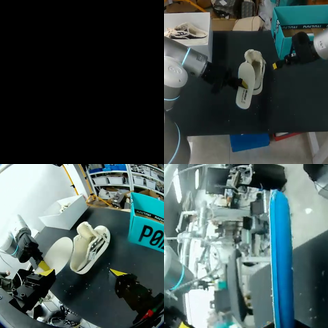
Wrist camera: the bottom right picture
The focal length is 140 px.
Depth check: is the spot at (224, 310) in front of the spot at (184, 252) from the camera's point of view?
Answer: Nope.
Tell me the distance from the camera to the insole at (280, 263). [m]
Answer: 0.07 m.
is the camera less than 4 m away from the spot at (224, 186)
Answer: Yep.
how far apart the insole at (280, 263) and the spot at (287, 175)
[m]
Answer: 2.22 m.
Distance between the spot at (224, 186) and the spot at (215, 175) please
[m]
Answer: 0.27 m.
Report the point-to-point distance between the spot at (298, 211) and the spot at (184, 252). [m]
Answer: 1.36 m.
